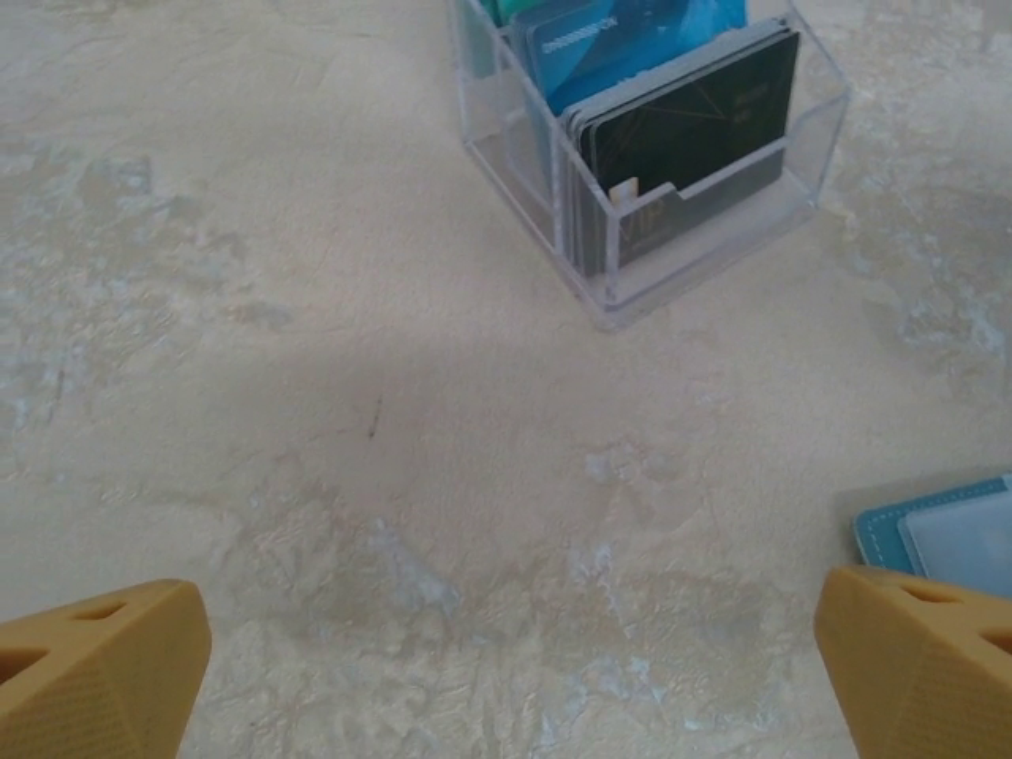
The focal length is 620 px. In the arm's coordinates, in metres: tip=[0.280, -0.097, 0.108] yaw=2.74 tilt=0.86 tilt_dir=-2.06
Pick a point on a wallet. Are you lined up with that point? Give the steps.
Wallet: at (949, 530)
Going straight down, the gripper lands at: (471, 618)
Offset right in the picture ≈ 0.147 m
Offset up in the picture ≈ 0.025 m
Picture right, in the arm's axes = (cos(yaw), sin(yaw)) = (cos(2.74), sin(2.74)) = (-0.920, 0.391)
Picture up, in the arm's axes = (-sin(yaw), cos(yaw)) = (-0.391, -0.920)
Move = offset right × picture right + offset up × picture up = 0.147 × (-0.920, 0.391) + 0.025 × (-0.391, -0.920) = (-0.145, 0.034) m
Target = tip + move = (0.280, -0.097) + (-0.145, 0.034) = (0.135, -0.063) m
Length of the move = √((-0.145)² + 0.034²) = 0.149 m
Lined up (within 0.02 m)? 0.149 ≥ 0.02, so no
